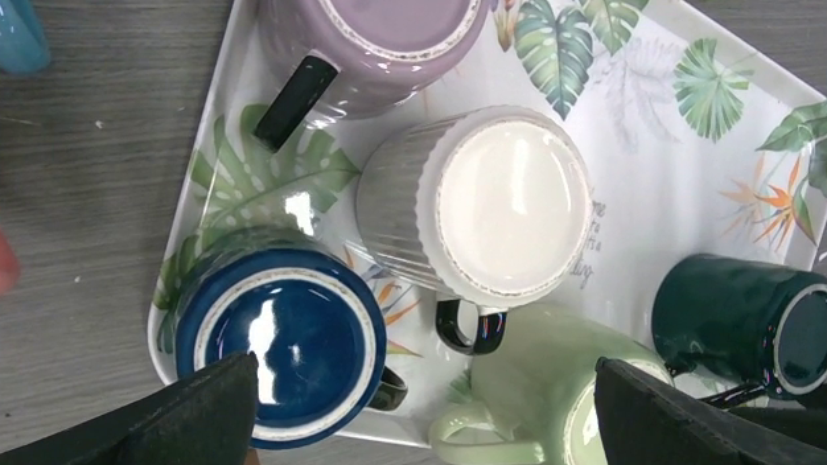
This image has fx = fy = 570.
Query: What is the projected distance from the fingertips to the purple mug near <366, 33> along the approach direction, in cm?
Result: About 12.8 cm, forward only.
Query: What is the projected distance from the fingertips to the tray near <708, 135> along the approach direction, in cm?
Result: About 25.9 cm, forward only.
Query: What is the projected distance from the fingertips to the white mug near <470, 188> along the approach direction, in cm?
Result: About 9.5 cm, forward only.
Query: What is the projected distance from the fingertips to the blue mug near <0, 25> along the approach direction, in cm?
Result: About 9.1 cm, forward only.
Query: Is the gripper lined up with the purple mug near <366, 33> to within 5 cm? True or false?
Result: True
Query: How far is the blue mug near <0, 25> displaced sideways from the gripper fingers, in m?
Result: Maybe 0.130 m to the left.
